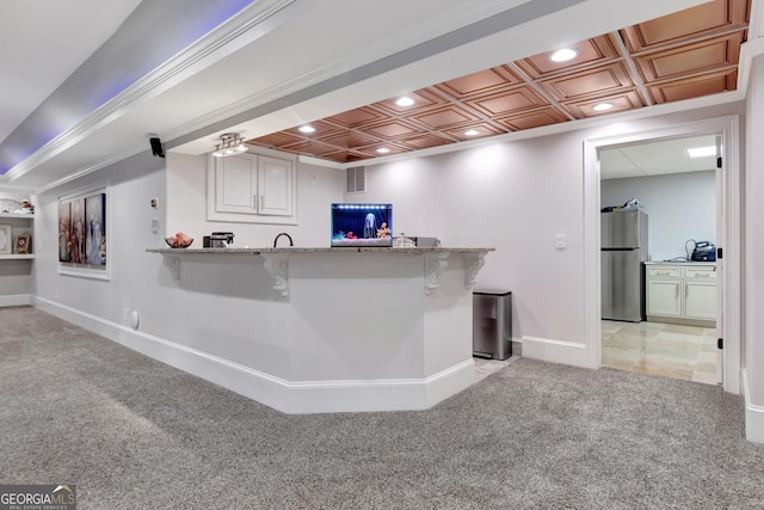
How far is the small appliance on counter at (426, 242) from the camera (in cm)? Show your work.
Endpoints: (410, 239), (440, 240)
Physical size ~ 31.3 cm
Size in pixels = sqrt((440 - 410)**2 + (240 - 239)**2) = 30 px
Focal length ~ 410 px
Distance from the camera = focal length * physical size / size in pixels = 410 * 31.3 / 30 = 427.8 cm
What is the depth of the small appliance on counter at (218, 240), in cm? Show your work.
Endpoints: (202, 239), (233, 239)
Physical size ~ 27.7 cm
Size in pixels = 233 - 202 = 31 px
Distance from the camera = focal length * physical size / size in pixels = 410 * 27.7 / 31 = 366.4 cm
